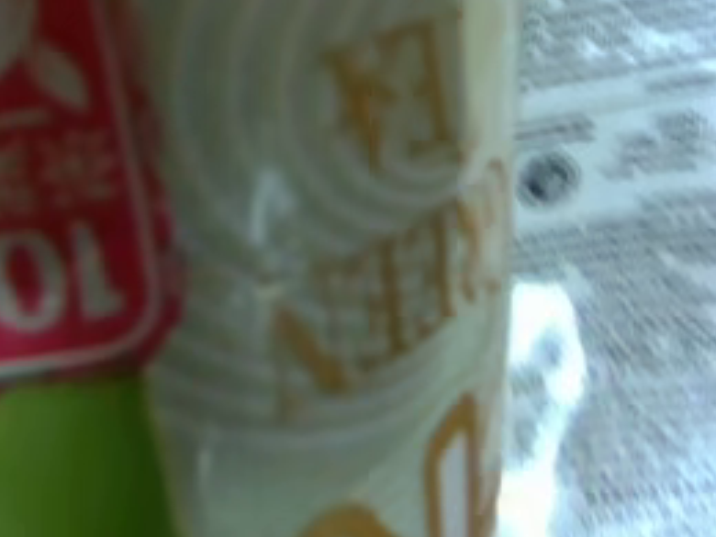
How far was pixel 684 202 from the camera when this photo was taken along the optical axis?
0.519 feet

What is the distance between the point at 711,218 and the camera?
6.27 inches

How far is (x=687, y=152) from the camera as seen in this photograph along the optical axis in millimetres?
156

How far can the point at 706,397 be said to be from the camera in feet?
0.553

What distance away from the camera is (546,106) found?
151mm

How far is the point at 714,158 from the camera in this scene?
15.7 cm

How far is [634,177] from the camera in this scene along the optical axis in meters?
0.156

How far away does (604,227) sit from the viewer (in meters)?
0.158

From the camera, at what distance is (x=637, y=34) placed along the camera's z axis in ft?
0.491
